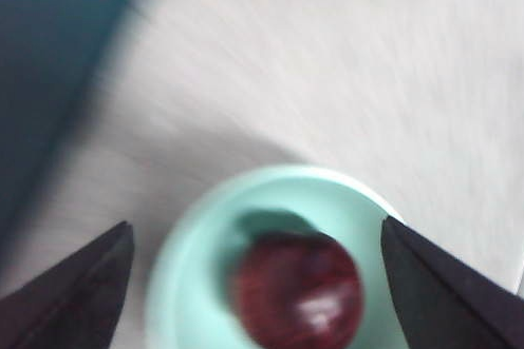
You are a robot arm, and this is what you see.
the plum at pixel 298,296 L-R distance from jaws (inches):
right by 0.6
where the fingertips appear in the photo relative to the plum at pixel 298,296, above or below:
above
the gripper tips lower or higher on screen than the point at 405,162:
lower
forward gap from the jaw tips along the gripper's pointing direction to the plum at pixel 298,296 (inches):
2.3
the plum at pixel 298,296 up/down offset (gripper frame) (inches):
down by 2.8
